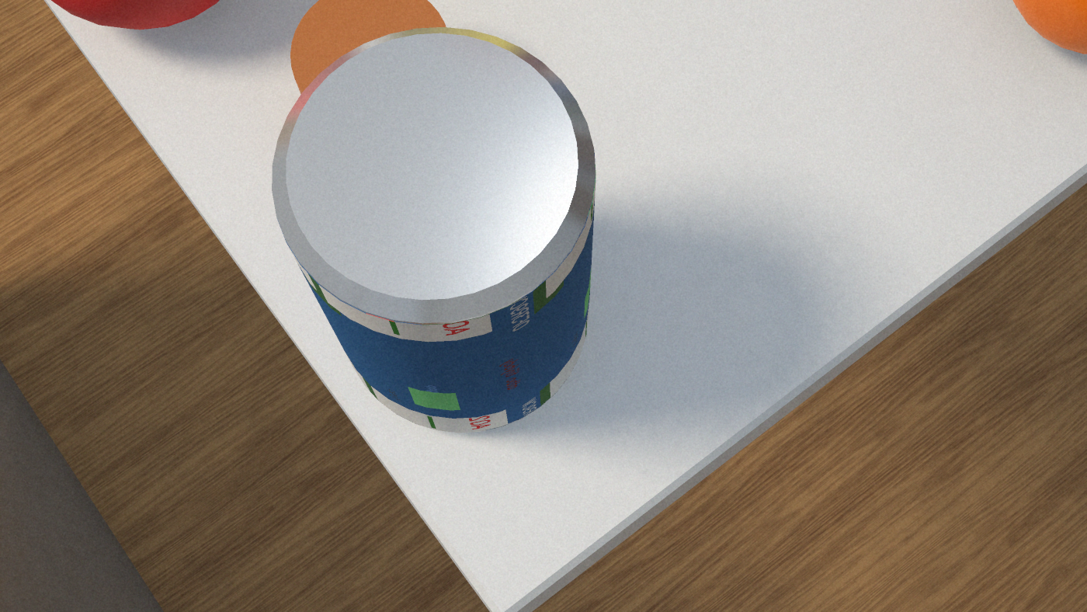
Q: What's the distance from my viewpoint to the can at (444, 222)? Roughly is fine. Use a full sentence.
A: From the lens, the can at (444, 222) is about 29 centimeters away.
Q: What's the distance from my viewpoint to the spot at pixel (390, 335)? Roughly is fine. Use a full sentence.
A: From the lens, the spot at pixel (390, 335) is about 30 centimeters away.
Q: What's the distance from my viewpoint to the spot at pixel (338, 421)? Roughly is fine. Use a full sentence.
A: From the lens, the spot at pixel (338, 421) is about 121 centimeters away.
